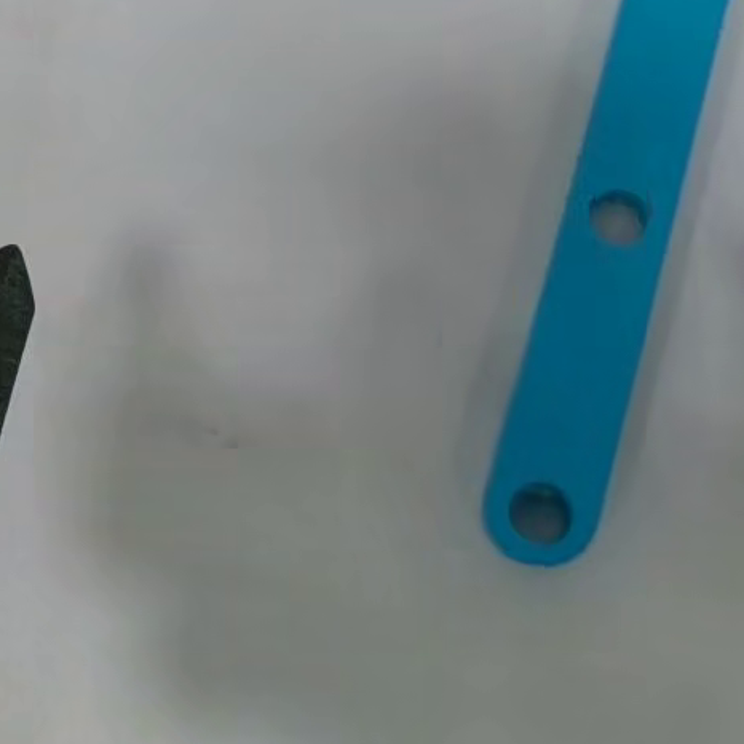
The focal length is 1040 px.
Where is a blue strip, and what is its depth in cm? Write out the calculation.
Position in the image: (570, 398)
Endpoints: (560, 225), (664, 252)
Apparent span = √((664 − 560)² + (252 − 225)²) = 107 px
Actual span ≈ 1.7 cm
Distance = focal length × actual span ÷ apparent span = 1040 × 1.7 ÷ 107 = 16.5 cm
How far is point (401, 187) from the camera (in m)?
0.182
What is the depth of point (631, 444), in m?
0.172
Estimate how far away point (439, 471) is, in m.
0.171
